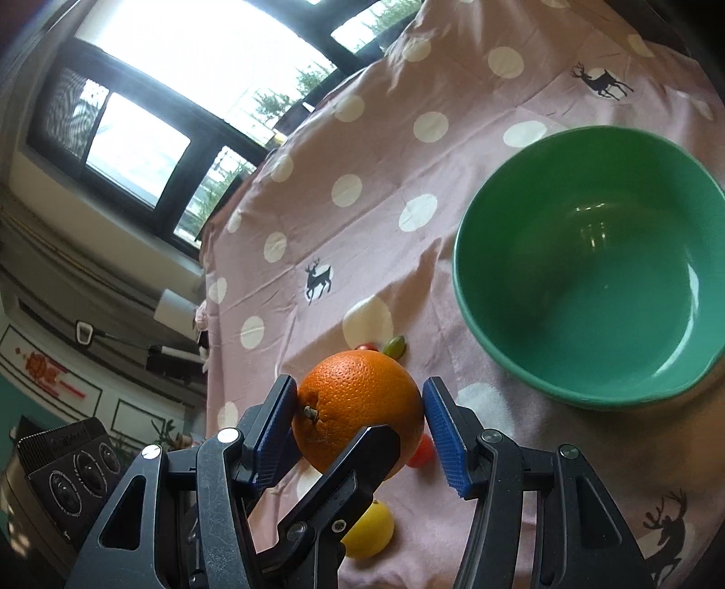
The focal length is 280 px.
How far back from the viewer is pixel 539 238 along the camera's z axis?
18.1cm

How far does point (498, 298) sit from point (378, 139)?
420mm

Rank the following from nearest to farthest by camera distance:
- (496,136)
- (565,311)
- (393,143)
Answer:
(565,311) → (496,136) → (393,143)

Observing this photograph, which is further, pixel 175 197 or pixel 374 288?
pixel 175 197

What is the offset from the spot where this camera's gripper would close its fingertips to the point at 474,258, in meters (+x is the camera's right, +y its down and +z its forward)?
(0.075, -0.071, 0.045)

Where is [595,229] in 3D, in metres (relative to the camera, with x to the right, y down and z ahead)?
(0.188, -0.065, 0.158)

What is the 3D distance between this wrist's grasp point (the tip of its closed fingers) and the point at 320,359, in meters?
0.224

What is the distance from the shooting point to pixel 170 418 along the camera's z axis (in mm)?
1844

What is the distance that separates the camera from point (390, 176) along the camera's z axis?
441 millimetres

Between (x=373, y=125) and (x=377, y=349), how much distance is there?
1.384 feet

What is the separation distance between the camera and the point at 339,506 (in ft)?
0.217

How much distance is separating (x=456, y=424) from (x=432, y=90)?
0.537 meters

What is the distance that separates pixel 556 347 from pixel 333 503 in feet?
0.565

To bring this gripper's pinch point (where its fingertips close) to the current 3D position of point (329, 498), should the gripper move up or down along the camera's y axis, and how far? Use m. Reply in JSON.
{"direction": "down", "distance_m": 0.020}

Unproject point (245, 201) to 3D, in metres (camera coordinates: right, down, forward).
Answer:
(-0.287, -0.273, 0.622)

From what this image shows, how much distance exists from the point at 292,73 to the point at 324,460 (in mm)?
1347

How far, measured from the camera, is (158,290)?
123.0cm

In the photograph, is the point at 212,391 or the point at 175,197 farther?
the point at 175,197

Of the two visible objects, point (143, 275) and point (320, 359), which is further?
point (143, 275)

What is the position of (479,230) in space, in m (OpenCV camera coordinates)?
(0.086, -0.058, 0.183)

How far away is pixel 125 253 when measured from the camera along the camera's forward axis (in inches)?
41.17

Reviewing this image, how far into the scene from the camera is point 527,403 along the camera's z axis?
5.71 inches

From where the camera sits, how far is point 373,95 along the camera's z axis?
1.429 ft

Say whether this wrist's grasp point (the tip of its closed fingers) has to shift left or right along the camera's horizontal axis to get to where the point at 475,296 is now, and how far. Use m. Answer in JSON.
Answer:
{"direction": "right", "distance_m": 0.069}

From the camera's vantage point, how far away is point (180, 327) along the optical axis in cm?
108.0

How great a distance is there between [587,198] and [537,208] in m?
0.050

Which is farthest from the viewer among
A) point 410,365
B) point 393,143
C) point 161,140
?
point 161,140
